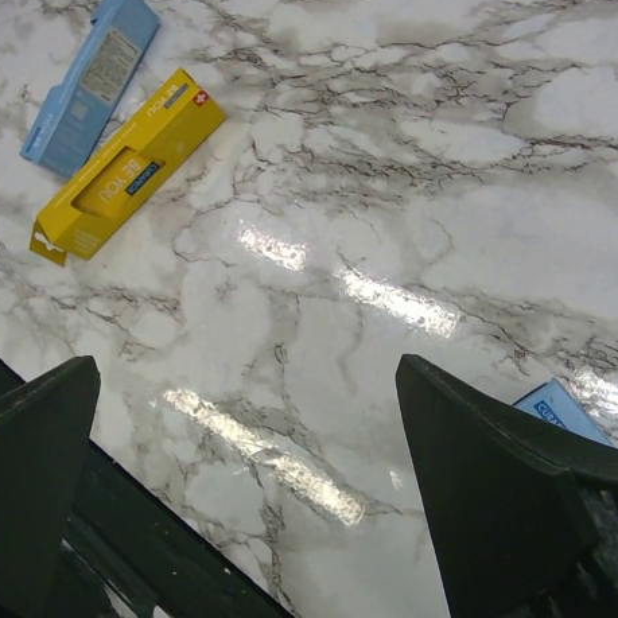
gripper aperture needed for the yellow carton @ (179, 116) (m)? Leave out the unit.
Answer:
0.049
Not the pixel distance, the real one: how far is the yellow carton @ (179, 116) from the light blue carton @ (78, 107) (m)? Leave out the unit.
Answer:
0.108
Whats the length of the yellow carton @ (179, 116)
Measure in m. Leave out the unit.
Answer:
0.176
